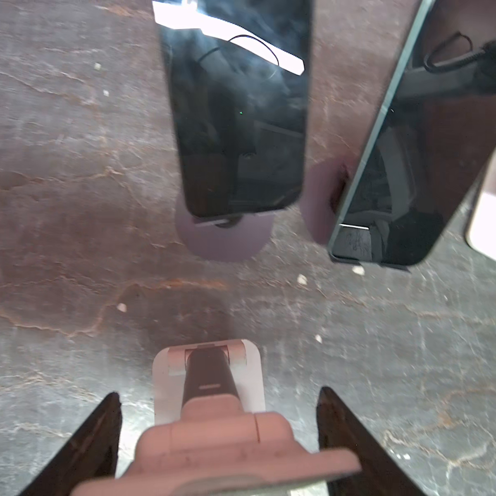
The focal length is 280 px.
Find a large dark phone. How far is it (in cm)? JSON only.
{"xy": [235, 45], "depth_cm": 12.8}
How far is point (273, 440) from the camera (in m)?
0.071
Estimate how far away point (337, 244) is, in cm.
18.8
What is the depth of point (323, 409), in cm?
8.8
